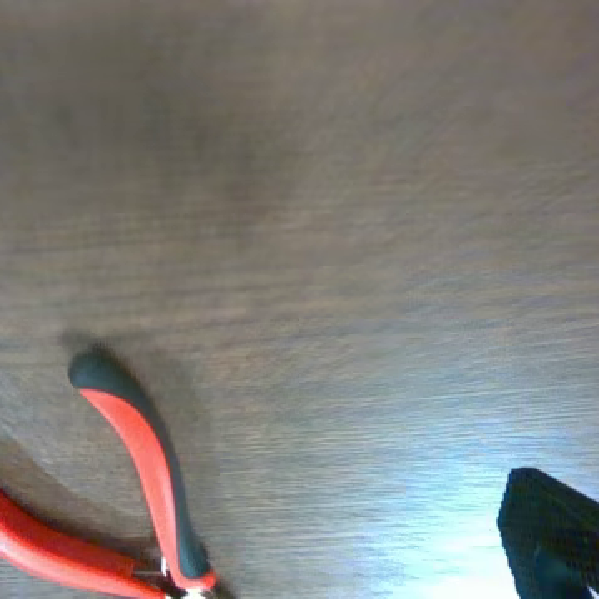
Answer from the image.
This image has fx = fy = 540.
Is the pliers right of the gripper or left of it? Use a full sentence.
To line up with the pliers, the gripper must shift left.
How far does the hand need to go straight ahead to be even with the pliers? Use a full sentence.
The approach-axis offset between the TCP and the pliers is 4.7 cm.
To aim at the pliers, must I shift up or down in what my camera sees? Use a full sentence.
From the wrist cam's viewpoint, getting the tool on the pliers means going down.
